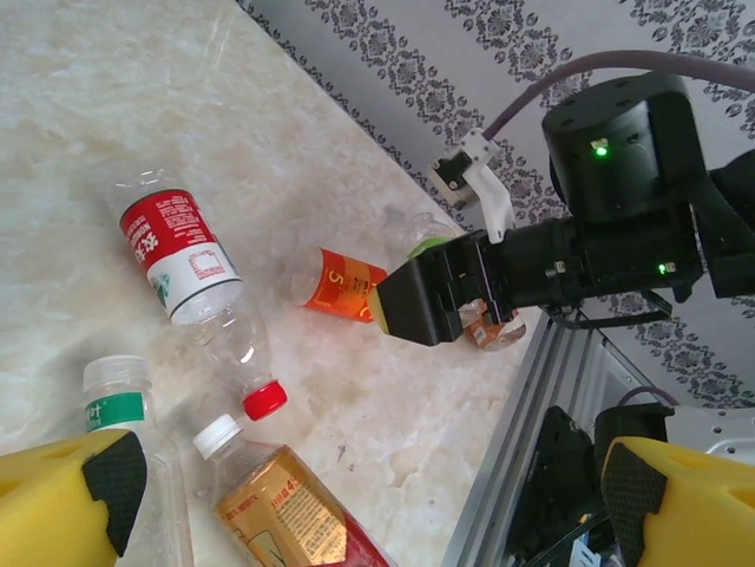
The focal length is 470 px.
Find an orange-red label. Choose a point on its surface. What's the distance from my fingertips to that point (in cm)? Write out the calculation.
Where the fingertips would meet: pixel (373, 456), depth ≈ 9.4 cm
Orange-red label: pixel (347, 278), depth ≈ 42.4 cm
Forward = object depth − fingertip depth = 42.4 − 9.4 = 33.0 cm
Right of the fingertips ≈ -2.1 cm
Down from the fingertips ≈ -4.3 cm
Distance = √(forward² + right² + down²) = √(33.0² + (-2.1)² + (-4.3)²) = 33.3 cm
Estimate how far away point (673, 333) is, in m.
0.679
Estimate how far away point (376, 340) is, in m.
0.486
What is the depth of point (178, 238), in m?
0.351
